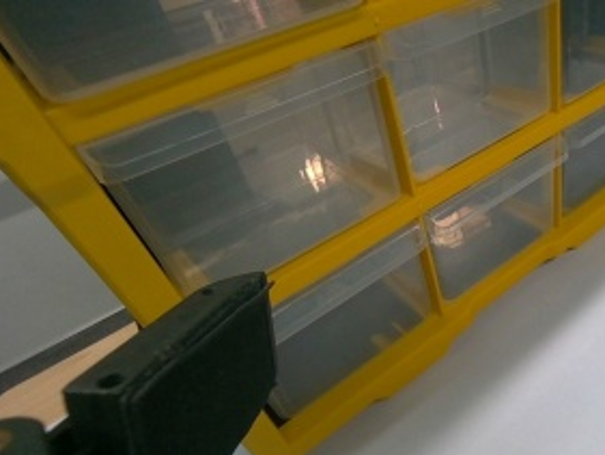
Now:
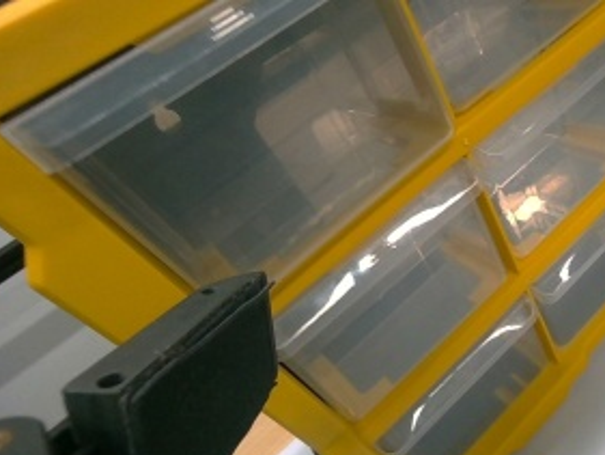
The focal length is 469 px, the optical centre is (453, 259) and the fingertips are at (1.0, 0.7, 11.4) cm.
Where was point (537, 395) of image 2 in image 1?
[413, 344]
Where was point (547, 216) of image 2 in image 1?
[453, 154]
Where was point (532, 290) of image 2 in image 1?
[425, 218]
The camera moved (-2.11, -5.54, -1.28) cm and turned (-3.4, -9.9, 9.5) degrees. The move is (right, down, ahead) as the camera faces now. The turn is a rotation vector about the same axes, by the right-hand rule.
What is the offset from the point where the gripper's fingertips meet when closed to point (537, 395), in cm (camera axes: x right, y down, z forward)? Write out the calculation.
In image 1: (413, 344)
Lens distortion: small
With the camera's turn undone = (413, 344) rotated by (3.4, 9.9, -9.5) degrees = (506, 314)
Disparity in y = 314 − 395 = -81 px
Pixels from centre = 314 − 259 = 55 px
Depth = (focal length × move down − pixels from centre × move ahead) ÷ disparity = (469 × (-5.54) − 55 × (-1.28)) ÷ (-81) = (-2598.26 − (-70.4)) ÷ (-81) = -2527.86 ÷ (-81) = 31.2 cm
Right of the camera = (x − centre x) × depth ÷ focal length = (537 − 453) × 31.2 ÷ 469 = 5.6 cm
Down from the camera = (y − centre y) × depth ÷ focal length = (395 − 259) × 31.2 ÷ 469 = 9.0 cm
Offset = (right, down, depth) − fingertips = (5.6, 9.0, 31.2) − (1.0, 0.7, 11.4) = (4.6, 8.3, 19.8) cm
Between the fingers? no
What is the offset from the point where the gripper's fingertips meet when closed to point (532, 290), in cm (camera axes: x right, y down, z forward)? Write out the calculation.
In image 1: (425, 218)
Lens distortion: small
With the camera's turn undone = (425, 218) rotated by (3.4, 9.9, -9.5) degrees = (497, 188)
Disparity in y = 188 − 290 = -102 px
Pixels from centre = 188 − 259 = -71 px
Depth = (focal length × move down − pixels from centre × move ahead) ÷ disparity = (469 × (-5.54) − (-71) × (-1.28)) ÷ (-102) = (-2598.26 − 90.88) ÷ (-102) = -2689.14 ÷ (-102) = 26.4 cm
Right of the camera = (x − centre x) × depth ÷ focal length = (532 − 453) × 26.4 ÷ 469 = 4.4 cm
Down from the camera = (y − centre y) × depth ÷ focal length = (290 − 259) × 26.4 ÷ 469 = 1.7 cm
Offset = (right, down, depth) − fingertips = (4.4, 1.7, 26.4) − (1.0, 0.7, 11.4) = (3.4, 1.0, 15.0) cm
Between the fingers? no
